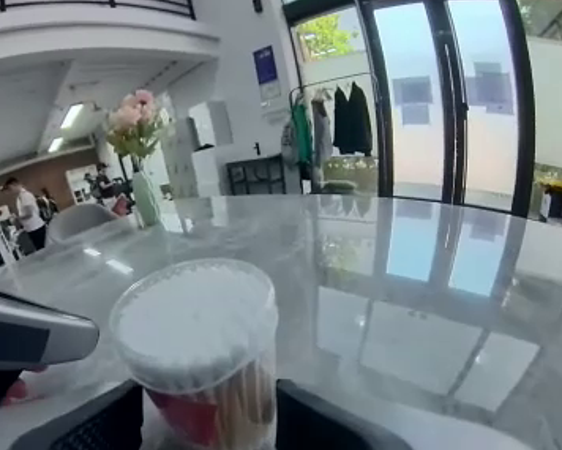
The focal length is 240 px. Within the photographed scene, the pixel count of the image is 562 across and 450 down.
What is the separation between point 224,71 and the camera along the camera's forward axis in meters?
3.174

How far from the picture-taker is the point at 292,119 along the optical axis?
9.322 ft

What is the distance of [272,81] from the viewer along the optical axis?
292.6 cm

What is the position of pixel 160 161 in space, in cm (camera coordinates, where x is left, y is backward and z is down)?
(245.6, -460.4, -142.6)

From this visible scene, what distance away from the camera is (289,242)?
1.050 ft

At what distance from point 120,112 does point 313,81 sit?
3108 millimetres

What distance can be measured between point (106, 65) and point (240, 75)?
1.906m

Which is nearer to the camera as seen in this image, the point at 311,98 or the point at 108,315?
the point at 108,315

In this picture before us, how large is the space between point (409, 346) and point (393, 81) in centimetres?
317.1

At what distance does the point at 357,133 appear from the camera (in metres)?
2.545

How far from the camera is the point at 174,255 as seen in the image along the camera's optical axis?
0.306 metres

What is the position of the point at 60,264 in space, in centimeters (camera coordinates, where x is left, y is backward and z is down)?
(39.7, -31.2, 5.9)

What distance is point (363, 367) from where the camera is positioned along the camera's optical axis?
0.130m

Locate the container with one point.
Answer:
(194, 352)

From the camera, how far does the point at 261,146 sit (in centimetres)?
331.0

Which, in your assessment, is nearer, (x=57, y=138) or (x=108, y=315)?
(x=108, y=315)

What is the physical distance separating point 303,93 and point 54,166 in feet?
19.969

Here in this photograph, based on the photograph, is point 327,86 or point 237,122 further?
point 237,122
